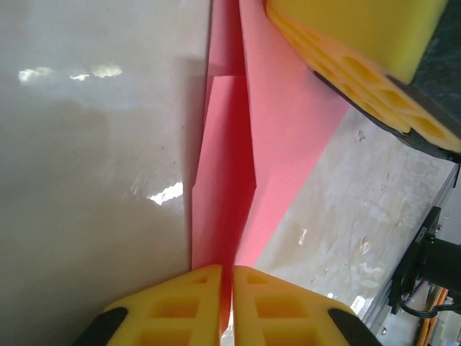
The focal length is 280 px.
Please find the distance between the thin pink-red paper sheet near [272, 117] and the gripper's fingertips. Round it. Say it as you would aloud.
six centimetres

